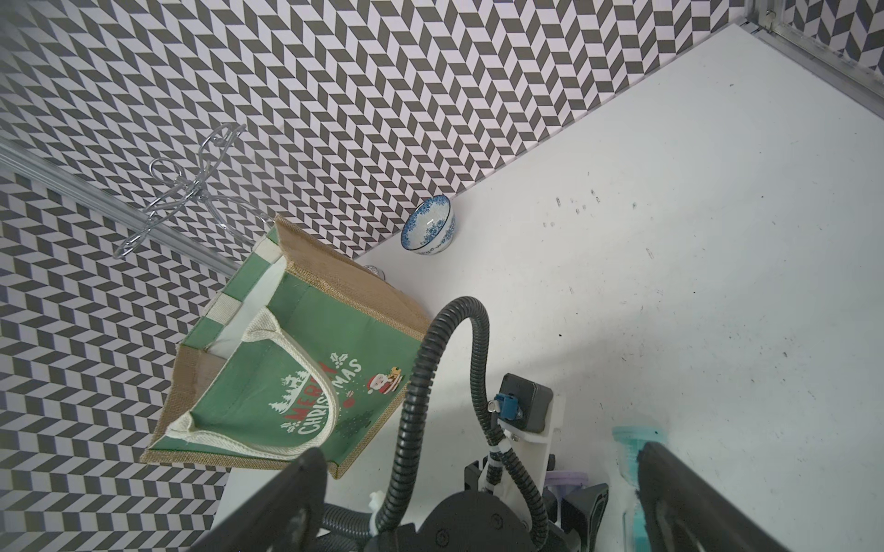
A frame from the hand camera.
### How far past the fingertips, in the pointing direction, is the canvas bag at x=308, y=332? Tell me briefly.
About 23.3 cm along the axis.

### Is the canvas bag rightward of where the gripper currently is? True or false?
false

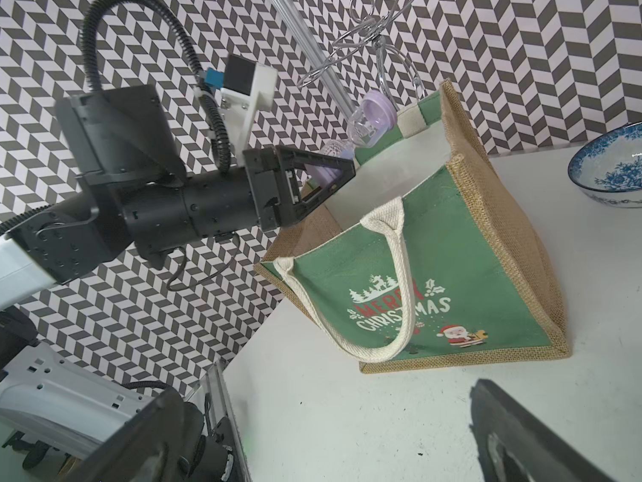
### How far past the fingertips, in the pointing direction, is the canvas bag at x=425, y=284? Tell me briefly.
About 16.5 cm along the axis.

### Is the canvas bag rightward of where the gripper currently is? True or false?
true

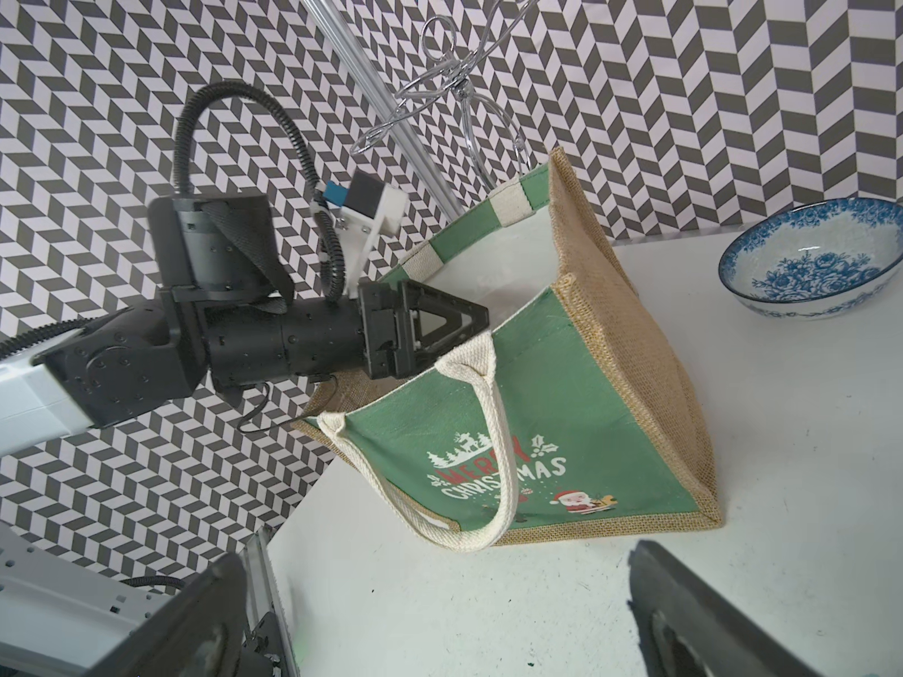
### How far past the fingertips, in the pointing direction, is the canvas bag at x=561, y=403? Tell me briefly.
About 13.7 cm along the axis.

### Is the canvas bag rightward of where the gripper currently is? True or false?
true

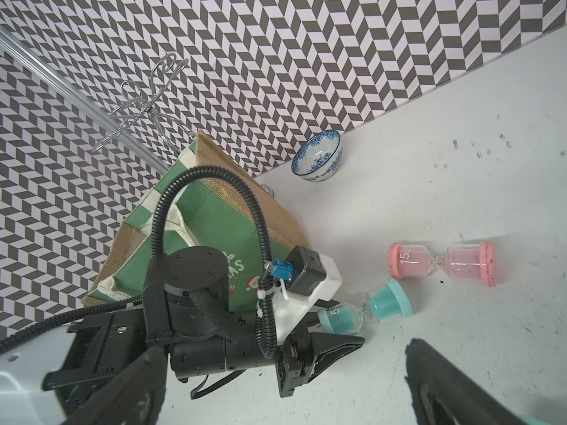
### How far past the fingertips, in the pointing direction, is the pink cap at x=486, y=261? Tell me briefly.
About 13.3 cm along the axis.

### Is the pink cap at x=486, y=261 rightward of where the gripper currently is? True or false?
true

